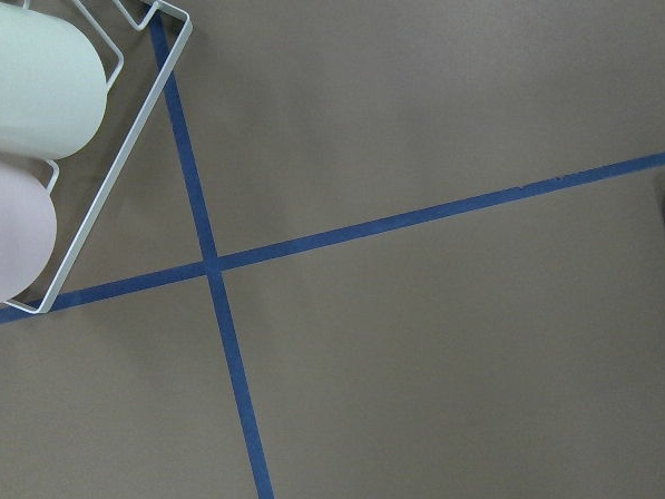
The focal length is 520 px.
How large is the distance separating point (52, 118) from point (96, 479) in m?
0.23

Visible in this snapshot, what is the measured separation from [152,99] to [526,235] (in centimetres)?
29.0

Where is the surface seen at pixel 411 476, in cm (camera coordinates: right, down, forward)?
(5.6, 15.9, 36.2)

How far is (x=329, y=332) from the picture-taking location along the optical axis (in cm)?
36.6

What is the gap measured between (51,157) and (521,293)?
0.32 m

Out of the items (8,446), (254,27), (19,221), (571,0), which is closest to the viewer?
(19,221)

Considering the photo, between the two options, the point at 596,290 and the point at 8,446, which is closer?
the point at 8,446

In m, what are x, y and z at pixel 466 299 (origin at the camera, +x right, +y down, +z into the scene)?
(0.098, 0.036, 0.378)

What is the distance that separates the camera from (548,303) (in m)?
0.38

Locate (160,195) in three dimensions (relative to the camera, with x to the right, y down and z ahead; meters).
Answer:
(-0.119, -0.038, 0.364)

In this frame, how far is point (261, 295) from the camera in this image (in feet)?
1.19

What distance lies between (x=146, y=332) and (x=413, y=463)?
20.6 cm

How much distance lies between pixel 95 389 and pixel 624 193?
411mm

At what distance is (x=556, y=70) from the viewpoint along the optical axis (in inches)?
15.87

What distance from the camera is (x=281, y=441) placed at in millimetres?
356

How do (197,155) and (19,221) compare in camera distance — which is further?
(197,155)

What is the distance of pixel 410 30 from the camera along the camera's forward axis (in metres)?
0.39

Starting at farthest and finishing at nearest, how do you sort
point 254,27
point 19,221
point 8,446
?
point 254,27 → point 8,446 → point 19,221

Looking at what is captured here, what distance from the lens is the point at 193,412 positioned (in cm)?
35.2

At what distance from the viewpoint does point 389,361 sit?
1.207 ft

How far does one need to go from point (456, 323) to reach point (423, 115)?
157mm

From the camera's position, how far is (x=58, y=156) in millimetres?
279
